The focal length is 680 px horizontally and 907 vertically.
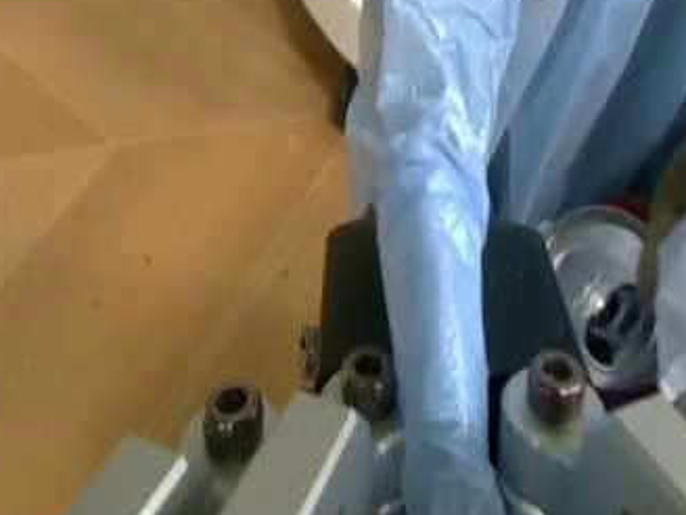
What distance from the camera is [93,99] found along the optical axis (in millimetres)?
548

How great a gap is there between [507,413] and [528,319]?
18 millimetres

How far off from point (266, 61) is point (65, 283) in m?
0.21

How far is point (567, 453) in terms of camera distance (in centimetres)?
8.7

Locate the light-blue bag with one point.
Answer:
[433,245]

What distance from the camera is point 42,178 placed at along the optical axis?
516 mm

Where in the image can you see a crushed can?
[607, 298]

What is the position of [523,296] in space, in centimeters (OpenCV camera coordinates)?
(2.9, 0.5, 10.8)

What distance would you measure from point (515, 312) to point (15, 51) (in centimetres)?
56.3

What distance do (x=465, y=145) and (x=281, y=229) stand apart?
41.1 cm

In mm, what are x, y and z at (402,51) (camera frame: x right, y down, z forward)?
(10, -25, 106)

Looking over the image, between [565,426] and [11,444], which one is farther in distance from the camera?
[11,444]

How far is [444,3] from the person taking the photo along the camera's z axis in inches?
4.31

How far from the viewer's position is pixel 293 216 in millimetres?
516

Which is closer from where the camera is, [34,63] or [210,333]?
[210,333]

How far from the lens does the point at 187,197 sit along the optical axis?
51.7cm

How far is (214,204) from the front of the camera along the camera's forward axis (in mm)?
516

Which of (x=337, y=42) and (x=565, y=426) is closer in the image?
(x=565, y=426)

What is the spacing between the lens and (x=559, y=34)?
174mm
